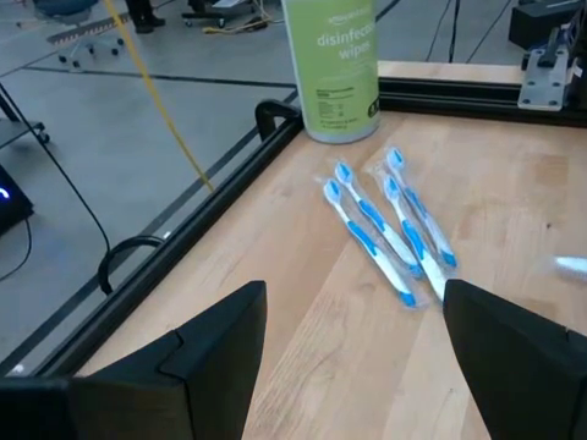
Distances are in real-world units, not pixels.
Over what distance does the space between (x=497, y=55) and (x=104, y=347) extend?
9.258 feet

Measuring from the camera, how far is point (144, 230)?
185.7 centimetres

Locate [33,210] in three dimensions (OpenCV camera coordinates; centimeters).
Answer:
(-138.2, -4.8, 217.8)

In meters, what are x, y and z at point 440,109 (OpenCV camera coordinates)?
(0.204, -0.152, 0.536)

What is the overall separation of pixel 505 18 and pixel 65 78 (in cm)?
379.6

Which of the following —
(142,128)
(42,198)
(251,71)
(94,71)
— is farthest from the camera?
(94,71)

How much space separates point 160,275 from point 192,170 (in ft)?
6.064

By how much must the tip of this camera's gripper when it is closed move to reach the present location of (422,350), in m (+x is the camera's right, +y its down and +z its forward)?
(0.082, 0.079, 0.186)

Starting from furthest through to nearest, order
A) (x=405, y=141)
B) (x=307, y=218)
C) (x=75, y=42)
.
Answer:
1. (x=75, y=42)
2. (x=405, y=141)
3. (x=307, y=218)

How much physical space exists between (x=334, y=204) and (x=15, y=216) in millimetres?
2232

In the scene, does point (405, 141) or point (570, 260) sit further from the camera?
point (405, 141)

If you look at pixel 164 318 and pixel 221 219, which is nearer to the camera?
pixel 164 318

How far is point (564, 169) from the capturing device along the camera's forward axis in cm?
41.1

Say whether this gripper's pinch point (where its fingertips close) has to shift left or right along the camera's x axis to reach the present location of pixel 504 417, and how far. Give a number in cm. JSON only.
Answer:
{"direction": "right", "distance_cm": 2.5}

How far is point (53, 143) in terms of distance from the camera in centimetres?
275.3

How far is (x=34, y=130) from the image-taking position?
2804 mm

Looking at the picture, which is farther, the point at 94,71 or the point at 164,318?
the point at 94,71

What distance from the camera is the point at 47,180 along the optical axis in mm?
2395

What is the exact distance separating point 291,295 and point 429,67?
0.493 meters

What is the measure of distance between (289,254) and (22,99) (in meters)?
3.990

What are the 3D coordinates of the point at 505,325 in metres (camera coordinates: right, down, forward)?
(0.041, 0.021, 0.074)

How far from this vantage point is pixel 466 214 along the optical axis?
39.1 cm

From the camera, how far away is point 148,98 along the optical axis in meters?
3.049

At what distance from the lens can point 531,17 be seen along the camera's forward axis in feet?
7.662

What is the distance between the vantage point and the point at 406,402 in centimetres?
26.8

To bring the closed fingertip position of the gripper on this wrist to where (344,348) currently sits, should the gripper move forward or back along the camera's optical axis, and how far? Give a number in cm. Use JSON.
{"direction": "forward", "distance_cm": 20.0}

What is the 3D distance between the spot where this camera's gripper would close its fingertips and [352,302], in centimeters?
23.9
